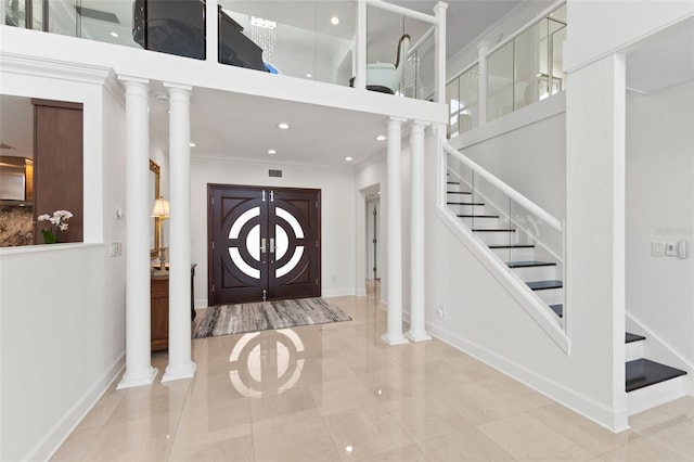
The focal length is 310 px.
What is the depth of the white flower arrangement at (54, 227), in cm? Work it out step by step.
Edges: (37, 218), (72, 217)
Real size ≈ 27.6 cm
Size in pixels = √((72 - 37)² + (218 - 217)²) = 35 px
Distance from the camera = focal length · real size / size in pixels = 310 · 27.6 / 35 = 244.5 cm
